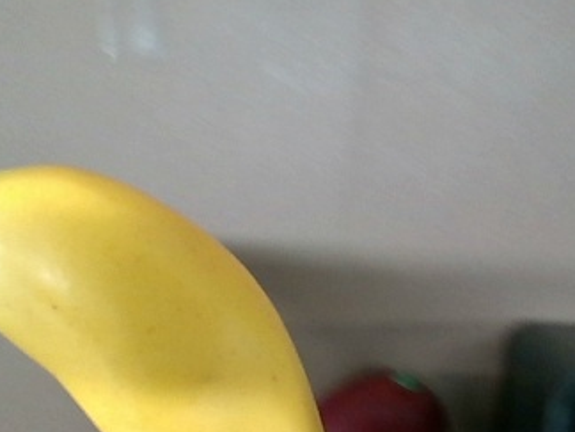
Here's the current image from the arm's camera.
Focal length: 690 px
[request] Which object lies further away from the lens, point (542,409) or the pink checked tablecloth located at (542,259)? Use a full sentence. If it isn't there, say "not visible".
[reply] not visible
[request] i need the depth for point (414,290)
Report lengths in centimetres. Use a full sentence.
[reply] The camera sees point (414,290) at a depth of 28.8 centimetres.
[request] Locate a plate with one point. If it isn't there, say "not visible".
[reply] not visible
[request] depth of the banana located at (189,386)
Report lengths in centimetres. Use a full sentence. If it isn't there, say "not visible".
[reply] The distance between the camera and the banana located at (189,386) comes out to 11.3 centimetres.
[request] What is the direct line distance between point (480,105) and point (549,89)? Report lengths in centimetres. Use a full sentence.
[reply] Point (549,89) lies at a distance from point (480,105) of about 2.8 centimetres.
